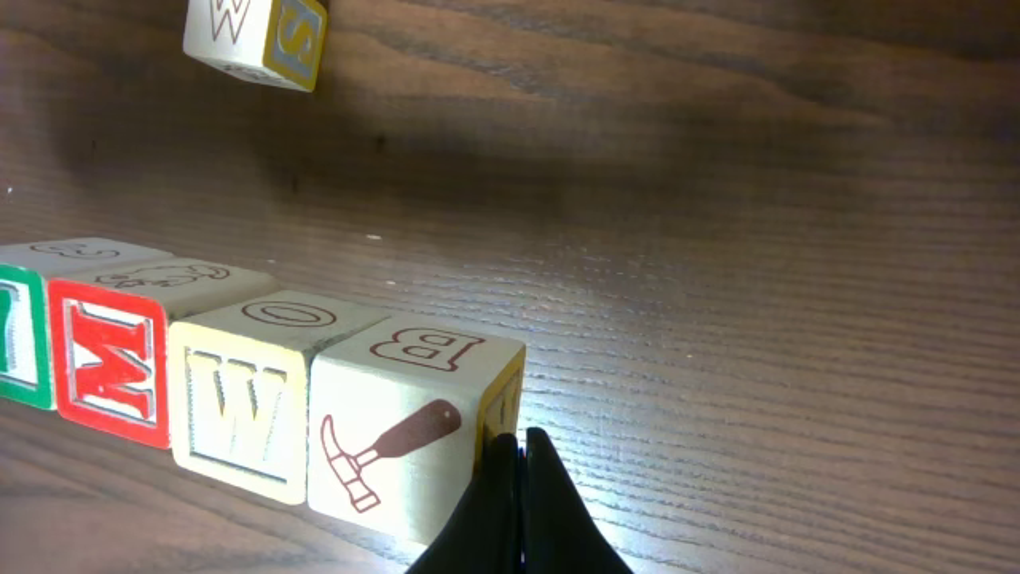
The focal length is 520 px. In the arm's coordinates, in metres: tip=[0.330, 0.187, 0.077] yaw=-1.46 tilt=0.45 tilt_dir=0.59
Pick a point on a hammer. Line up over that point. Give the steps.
Hammer: pixel (431, 423)
Going straight down, the gripper lands at: (560, 379)
Gap right in the image ≈ -0.009 m
Gap up in the image ≈ 0.013 m (measured in the arm's xy plane; from this camera angle, the point appears below the landing spot)
Image right, in the arm's axes = (cos(yaw), sin(yaw)) = (cos(-1.46), sin(-1.46)) = (0.111, -0.994)
Image up, in the arm's axes = (-sin(yaw), cos(yaw)) = (0.994, 0.111)
Move = gap right · image right + gap up · image up = -0.009 · (0.111, -0.994) + 0.013 · (0.994, 0.111) = (0.012, 0.010) m
Target = tip + move = (0.330, 0.187) + (0.012, 0.010) = (0.342, 0.197) m
Length of the move = √(0.012² + 0.010²) = 0.016 m
Lined up to begin with (within 0.02 m)? 0.016 < 0.02, so yes
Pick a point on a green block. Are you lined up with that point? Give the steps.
Green block: pixel (26, 377)
Going straight down, the gripper lands at: (560, 379)
Gap right in the image ≈ -0.106 m
Gap up in the image ≈ 0.014 m
Image right, in the arm's axes = (cos(yaw), sin(yaw)) = (cos(-1.46), sin(-1.46)) = (0.111, -0.994)
Image up, in the arm's axes = (-sin(yaw), cos(yaw)) = (0.994, 0.111)
Move = gap right · image right + gap up · image up = -0.106 · (0.111, -0.994) + 0.014 · (0.994, 0.111) = (0.002, 0.107) m
Target = tip + move = (0.330, 0.187) + (0.002, 0.107) = (0.332, 0.294) m
Length of the move = √(0.002² + 0.107²) = 0.107 m
Lined up (within 0.02 m)? 0.107 ≥ 0.02, so no
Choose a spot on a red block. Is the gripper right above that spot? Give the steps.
Red block: pixel (107, 324)
Going straight down, the gripper lands at: (560, 379)
Gap right in the image ≈ -0.079 m
Gap up in the image ≈ 0.027 m
Image right, in the arm's axes = (cos(yaw), sin(yaw)) = (cos(-1.46), sin(-1.46)) = (0.111, -0.994)
Image up, in the arm's axes = (-sin(yaw), cos(yaw)) = (0.994, 0.111)
Move = gap right · image right + gap up · image up = -0.079 · (0.111, -0.994) + 0.027 · (0.994, 0.111) = (0.018, 0.082) m
Target = tip + move = (0.330, 0.187) + (0.018, 0.082) = (0.348, 0.269) m
Length of the move = √(0.018² + 0.082²) = 0.084 m
Lined up (within 0.02 m)? 0.084 ≥ 0.02, so no
